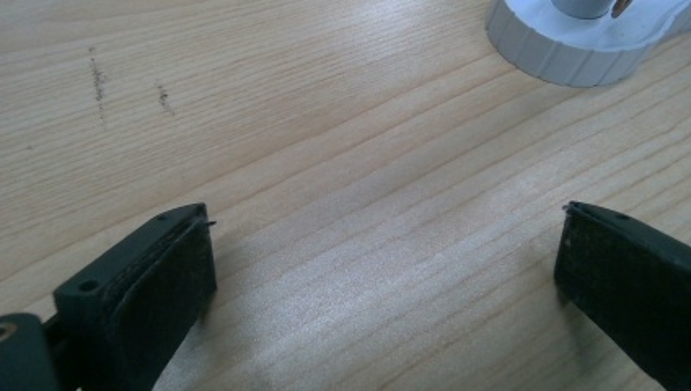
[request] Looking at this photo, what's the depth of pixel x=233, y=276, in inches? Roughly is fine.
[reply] 4 inches
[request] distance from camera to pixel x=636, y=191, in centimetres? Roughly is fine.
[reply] 11 centimetres
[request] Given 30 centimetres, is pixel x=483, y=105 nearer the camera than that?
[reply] yes
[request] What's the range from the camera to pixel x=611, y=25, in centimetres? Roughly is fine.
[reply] 12 centimetres
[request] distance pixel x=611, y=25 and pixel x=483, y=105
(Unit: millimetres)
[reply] 51 millimetres
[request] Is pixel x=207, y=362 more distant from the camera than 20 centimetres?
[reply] no
